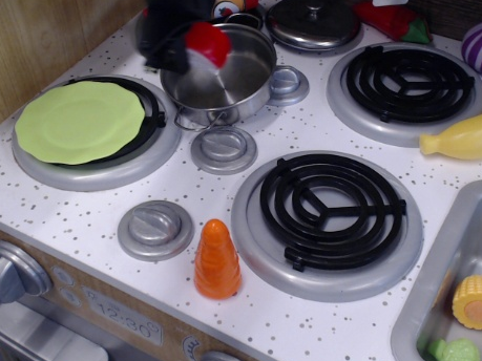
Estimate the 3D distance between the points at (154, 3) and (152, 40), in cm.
2.8
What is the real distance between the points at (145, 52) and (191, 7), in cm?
4.5
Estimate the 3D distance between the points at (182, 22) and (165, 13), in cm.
1.5
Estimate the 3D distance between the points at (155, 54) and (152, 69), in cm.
1.2
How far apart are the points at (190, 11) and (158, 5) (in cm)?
2.5
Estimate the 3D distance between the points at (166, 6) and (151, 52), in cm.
3.6
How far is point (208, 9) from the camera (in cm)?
44.1
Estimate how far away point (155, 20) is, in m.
0.449
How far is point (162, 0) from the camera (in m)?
0.442
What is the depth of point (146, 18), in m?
0.451
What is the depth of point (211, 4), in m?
0.445
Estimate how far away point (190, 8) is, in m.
0.442
